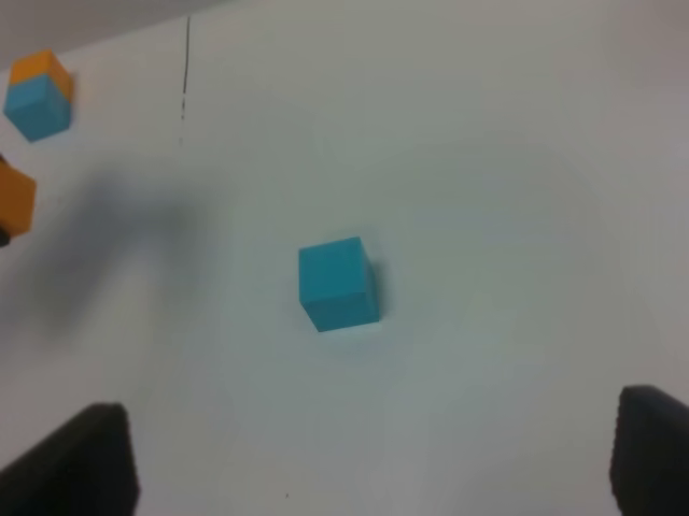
How much further away from here is the template at (x=40, y=95) than the point at (x=398, y=375)? Roughly is fine.
18 cm

The point at (x=229, y=328) — depth? Roughly is fine.
42 cm

Camera-to-point at (x=11, y=420) range? Roughly is fine.
41 cm

